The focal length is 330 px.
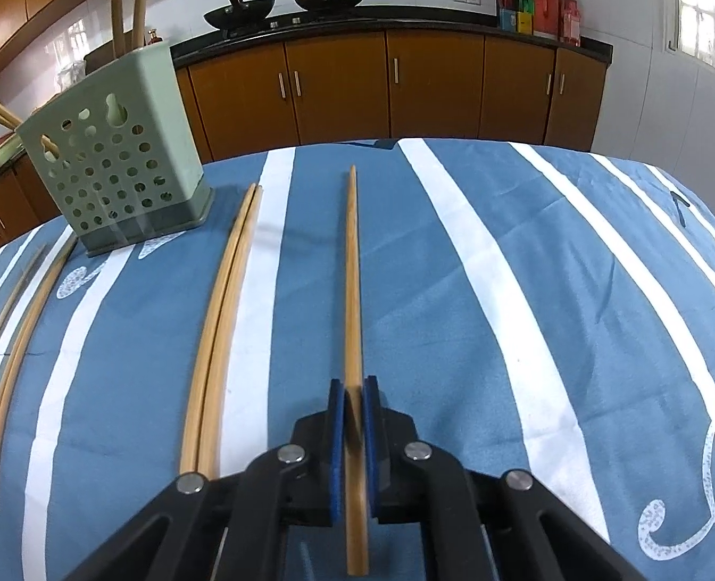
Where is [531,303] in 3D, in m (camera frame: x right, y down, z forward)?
(0.092, 0.005, 0.155)

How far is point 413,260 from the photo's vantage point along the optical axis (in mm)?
182

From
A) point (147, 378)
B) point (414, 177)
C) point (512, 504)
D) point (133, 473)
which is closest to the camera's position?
point (512, 504)

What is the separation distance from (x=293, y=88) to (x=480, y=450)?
51.77 inches

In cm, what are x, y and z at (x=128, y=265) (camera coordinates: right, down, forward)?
(-17.3, -2.2, 20.3)

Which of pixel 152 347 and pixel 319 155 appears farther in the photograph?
pixel 319 155

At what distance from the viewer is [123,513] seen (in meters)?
0.088

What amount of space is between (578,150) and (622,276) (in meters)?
1.768

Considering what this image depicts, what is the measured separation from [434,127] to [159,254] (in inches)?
53.15

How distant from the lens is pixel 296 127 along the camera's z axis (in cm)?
119.5

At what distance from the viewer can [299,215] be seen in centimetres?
22.2

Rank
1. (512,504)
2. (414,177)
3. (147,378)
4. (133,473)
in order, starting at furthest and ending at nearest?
1. (414,177)
2. (147,378)
3. (133,473)
4. (512,504)

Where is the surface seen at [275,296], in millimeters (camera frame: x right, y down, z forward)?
(-43, 3, 169)

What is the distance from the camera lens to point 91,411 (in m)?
0.122

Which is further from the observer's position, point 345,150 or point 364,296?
point 345,150

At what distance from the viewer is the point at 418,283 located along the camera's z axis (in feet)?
0.557

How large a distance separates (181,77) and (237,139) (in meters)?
0.375

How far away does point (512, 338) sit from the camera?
141 mm

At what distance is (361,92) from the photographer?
112.4 centimetres

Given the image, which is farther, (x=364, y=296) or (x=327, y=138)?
(x=327, y=138)

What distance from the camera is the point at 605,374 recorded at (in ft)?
0.398

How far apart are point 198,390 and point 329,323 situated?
6.9 cm

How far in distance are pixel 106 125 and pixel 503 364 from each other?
0.274 meters
